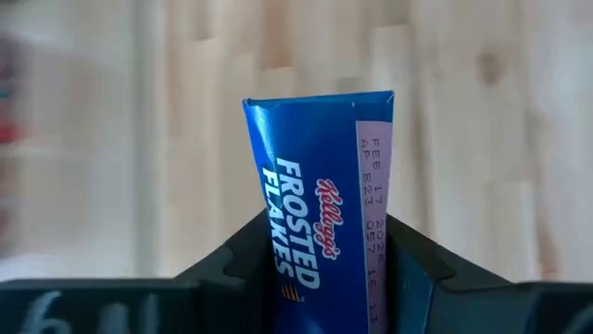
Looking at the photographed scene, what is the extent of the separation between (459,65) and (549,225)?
0.172 metres

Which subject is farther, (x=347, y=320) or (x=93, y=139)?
(x=93, y=139)

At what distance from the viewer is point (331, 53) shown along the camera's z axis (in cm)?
31.8

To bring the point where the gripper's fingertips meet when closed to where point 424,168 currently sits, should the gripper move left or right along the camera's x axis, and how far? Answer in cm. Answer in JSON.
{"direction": "right", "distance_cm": 11.4}

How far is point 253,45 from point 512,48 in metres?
0.262

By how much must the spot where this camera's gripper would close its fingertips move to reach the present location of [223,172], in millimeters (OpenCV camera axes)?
(-92, -16, 221)

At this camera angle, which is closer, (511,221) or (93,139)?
(511,221)

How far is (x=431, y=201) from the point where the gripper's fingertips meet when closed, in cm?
21.8

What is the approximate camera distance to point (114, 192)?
1.156ft

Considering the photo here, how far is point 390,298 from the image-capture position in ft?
0.265

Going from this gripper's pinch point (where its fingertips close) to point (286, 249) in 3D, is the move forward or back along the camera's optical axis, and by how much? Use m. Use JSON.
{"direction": "back", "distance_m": 0.038}

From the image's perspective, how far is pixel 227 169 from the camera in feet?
1.082

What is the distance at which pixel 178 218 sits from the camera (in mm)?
336

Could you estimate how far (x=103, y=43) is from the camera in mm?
367

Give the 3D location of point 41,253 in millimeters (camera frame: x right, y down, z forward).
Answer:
(-316, 103, 364)

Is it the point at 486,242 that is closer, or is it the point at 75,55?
the point at 486,242

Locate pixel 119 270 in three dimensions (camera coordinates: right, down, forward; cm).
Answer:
(-20.7, 11.7, 34.5)

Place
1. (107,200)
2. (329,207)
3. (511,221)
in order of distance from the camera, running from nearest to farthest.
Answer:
(329,207) < (511,221) < (107,200)

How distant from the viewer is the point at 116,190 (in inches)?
13.86

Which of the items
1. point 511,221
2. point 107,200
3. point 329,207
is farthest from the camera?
point 107,200

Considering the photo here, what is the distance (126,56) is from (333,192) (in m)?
0.392

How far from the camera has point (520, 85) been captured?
0.284 m

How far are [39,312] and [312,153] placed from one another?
49 millimetres

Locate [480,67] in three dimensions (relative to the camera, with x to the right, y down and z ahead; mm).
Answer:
(178, -100, 291)

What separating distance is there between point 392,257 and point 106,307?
0.214ft

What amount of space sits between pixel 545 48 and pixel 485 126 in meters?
0.091

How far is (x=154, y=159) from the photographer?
346 millimetres
